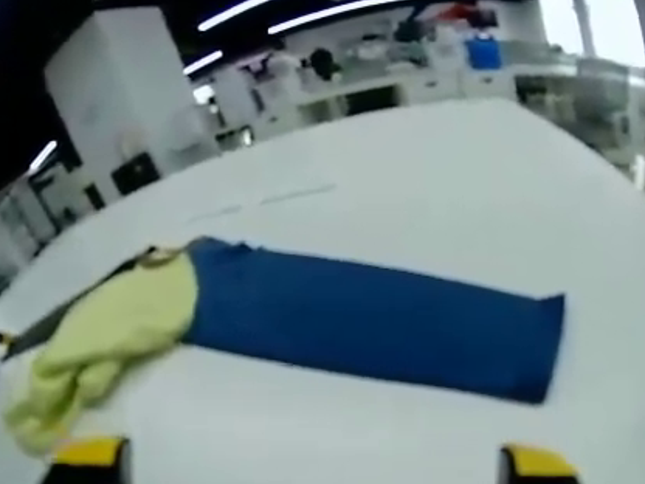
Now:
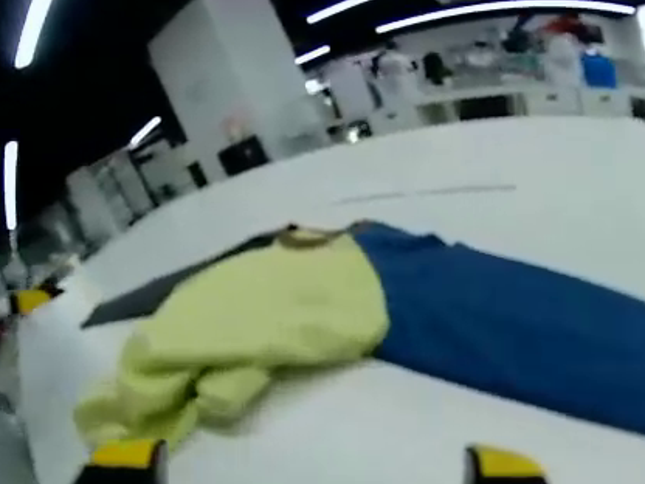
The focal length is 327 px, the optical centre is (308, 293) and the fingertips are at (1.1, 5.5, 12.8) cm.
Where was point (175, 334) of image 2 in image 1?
[64, 347]
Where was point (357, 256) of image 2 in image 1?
[187, 269]
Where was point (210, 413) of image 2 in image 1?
[86, 397]
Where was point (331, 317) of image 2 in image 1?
[152, 318]
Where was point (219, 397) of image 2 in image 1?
[91, 384]
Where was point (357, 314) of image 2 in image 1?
[169, 313]
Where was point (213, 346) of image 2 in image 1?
[84, 351]
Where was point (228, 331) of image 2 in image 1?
[96, 339]
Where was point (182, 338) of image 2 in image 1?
[67, 349]
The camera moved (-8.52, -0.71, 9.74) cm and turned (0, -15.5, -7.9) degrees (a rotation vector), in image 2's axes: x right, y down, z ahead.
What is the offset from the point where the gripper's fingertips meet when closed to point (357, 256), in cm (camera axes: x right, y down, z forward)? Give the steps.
In image 1: (187, 269)
Lens distortion: too large to triangulate
Estimated depth ≈ 32.7 cm
Right of the camera = (x - centre x) · depth / focal length = (357 - 308) · 32.7 / 327 = 4.9 cm
Down from the camera = (y - centre y) · depth / focal length = (256 - 293) · 32.7 / 327 = -3.7 cm
Offset = (right, down, depth) - fingertips = (4.9, -3.7, 32.7) - (1.1, 5.5, 12.8) = (3.8, -9.2, 19.9) cm
Between the fingers? no
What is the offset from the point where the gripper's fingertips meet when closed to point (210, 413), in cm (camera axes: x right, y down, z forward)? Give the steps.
In image 1: (86, 397)
Lens distortion: too large to triangulate
Estimated depth ≈ 20.5 cm
Right of the camera ≈ -6.7 cm
Down from the camera ≈ 8.2 cm
Offset = (right, down, depth) - fingertips = (-6.7, 8.2, 20.5) - (1.1, 5.5, 12.8) = (-7.8, 2.7, 7.7) cm
Between the fingers? no
